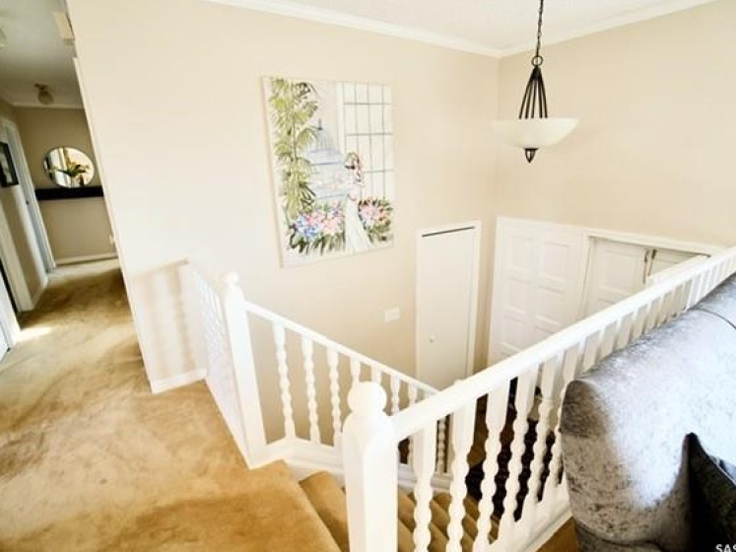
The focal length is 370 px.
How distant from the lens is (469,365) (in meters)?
4.21

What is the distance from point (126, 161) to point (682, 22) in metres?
3.53

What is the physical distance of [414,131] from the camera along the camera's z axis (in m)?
3.13

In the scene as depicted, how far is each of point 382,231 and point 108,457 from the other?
7.48 feet

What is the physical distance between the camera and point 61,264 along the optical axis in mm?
6026

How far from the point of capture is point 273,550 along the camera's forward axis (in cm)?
144

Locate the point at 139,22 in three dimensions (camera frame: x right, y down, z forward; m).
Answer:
(-1.20, -1.33, 2.00)

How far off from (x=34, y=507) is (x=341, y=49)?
9.98ft

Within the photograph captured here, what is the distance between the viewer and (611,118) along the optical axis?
9.20 ft

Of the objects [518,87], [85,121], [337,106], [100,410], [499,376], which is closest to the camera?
[499,376]

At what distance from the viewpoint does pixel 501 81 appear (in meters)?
3.50

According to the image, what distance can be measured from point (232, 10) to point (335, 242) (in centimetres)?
159

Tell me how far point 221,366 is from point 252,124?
151cm

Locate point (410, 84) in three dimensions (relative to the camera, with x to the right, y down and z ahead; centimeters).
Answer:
(35, -155, 301)

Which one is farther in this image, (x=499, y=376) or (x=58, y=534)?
(x=58, y=534)

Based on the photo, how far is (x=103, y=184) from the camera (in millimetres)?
2074

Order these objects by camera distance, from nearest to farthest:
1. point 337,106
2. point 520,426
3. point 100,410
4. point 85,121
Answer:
1. point 520,426
2. point 100,410
3. point 337,106
4. point 85,121

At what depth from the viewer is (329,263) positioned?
2.97 m

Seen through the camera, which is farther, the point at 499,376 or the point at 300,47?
the point at 300,47

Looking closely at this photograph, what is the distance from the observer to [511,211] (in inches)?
145

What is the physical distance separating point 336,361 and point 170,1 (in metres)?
2.14

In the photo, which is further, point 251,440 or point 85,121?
point 85,121

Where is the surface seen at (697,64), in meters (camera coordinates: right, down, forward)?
(2.13, -1.37, 2.36)
